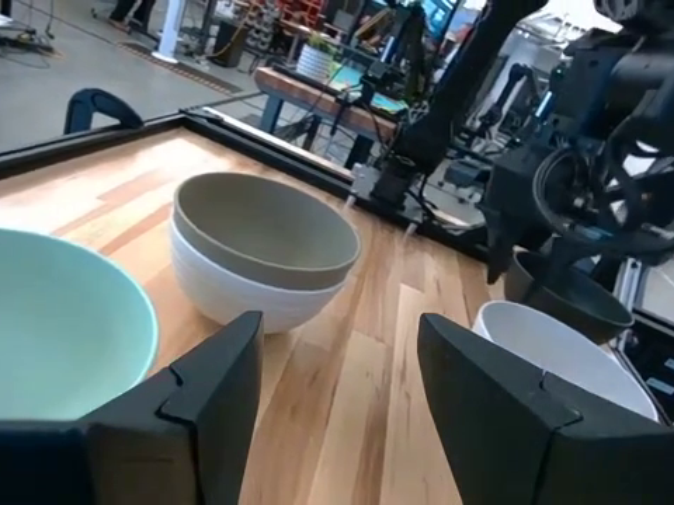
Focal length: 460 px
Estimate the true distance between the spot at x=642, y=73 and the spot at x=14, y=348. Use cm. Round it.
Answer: About 42 cm apart.
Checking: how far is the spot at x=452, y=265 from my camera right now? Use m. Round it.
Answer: The depth is 0.69 m.
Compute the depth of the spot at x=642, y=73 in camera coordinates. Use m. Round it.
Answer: It's roughly 0.30 m from the lens.
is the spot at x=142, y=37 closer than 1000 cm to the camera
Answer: Yes.
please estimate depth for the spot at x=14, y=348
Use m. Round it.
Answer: The camera is 0.25 m from the spot at x=14, y=348.
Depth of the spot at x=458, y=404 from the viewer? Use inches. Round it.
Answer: The spot at x=458, y=404 sits about 3 in away.
